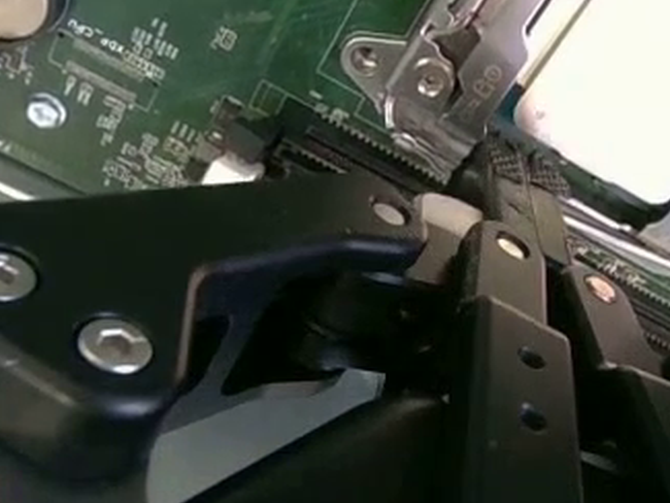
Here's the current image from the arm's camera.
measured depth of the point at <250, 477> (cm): 7.2
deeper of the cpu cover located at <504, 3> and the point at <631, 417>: cpu cover located at <504, 3>
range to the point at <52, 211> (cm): 8.5
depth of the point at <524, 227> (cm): 13.1
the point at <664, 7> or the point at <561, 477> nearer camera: point at <561, 477>
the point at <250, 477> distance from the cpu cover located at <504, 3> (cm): 10.1
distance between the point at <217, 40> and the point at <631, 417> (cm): 11.0
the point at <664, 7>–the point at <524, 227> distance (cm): 4.7
